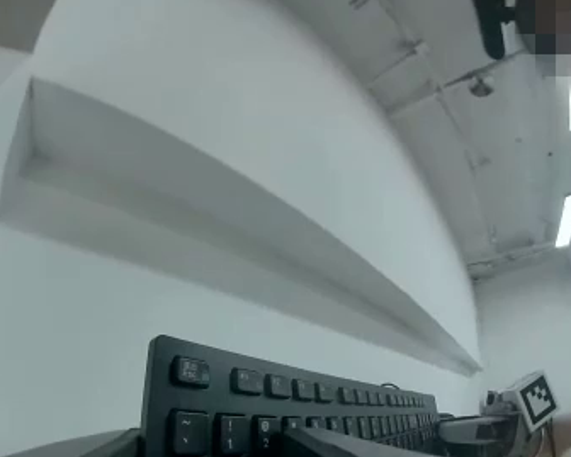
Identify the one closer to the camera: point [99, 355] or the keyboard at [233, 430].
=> The keyboard at [233, 430] is the nearer one.
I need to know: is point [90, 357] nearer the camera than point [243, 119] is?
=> yes
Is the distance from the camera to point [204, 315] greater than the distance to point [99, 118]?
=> yes
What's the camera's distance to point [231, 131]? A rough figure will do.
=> Its depth is about 47 centimetres.
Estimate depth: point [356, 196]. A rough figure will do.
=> Point [356, 196] sits about 82 centimetres away.
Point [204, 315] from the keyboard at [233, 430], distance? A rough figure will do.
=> About 42 centimetres.
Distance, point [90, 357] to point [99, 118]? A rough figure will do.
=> Best guess: 37 centimetres.
